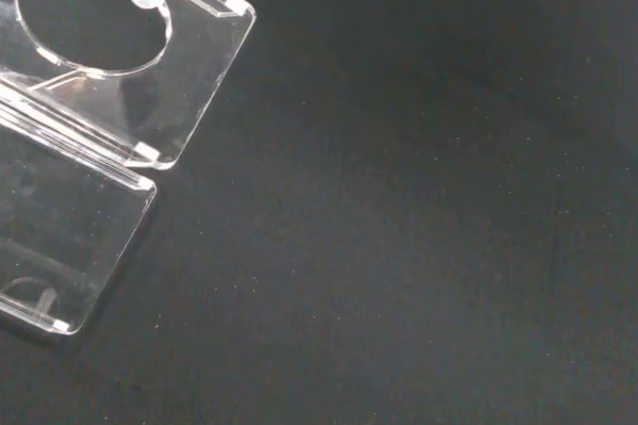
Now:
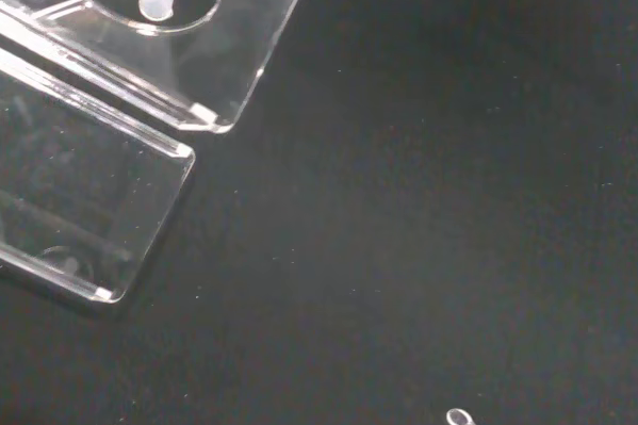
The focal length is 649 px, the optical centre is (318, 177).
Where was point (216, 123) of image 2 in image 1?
[159, 160]
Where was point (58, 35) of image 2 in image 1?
[9, 80]
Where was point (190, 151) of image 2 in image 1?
[151, 184]
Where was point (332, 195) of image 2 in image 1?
[293, 226]
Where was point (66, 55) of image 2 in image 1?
[18, 98]
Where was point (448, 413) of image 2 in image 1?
out of view
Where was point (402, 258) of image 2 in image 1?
[361, 287]
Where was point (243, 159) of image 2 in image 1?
[205, 191]
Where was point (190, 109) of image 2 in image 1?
[134, 147]
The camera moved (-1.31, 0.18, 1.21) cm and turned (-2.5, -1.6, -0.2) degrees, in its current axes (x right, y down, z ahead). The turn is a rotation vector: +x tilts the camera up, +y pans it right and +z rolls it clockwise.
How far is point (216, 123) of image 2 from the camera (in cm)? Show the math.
Same point in image 1: (159, 160)
Lens distortion: small
Without the rotation = (159, 160) rotated by (2.5, 1.6, 0.2) degrees = (178, 131)
Shift in x = 178 - 216 = -38 px
Pixels from centre = 178 - 318 = -140 px
Depth = (focal length * move right - pixels from centre * move ahead) / shift = (649 * (-1.31) - (-140) * 1.21) / (-38) = (-850.19 - (-169.4)) / (-38) = -680.79 / (-38) = 17.9 cm
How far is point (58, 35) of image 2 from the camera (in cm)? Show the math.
Same point in image 1: (9, 80)
Lens distortion: small
Without the rotation = (9, 80) rotated by (2.5, 1.6, 0.2) degrees = (29, 51)
Shift in x = 29 - 58 = -29 px
Pixels from centre = 29 - 318 = -289 px
Depth = (focal length * move right - pixels from centre * move ahead) / shift = (649 * (-1.31) - (-289) * 1.21) / (-29) = (-850.19 - (-349.69)) / (-29) = -500.5 / (-29) = 17.3 cm
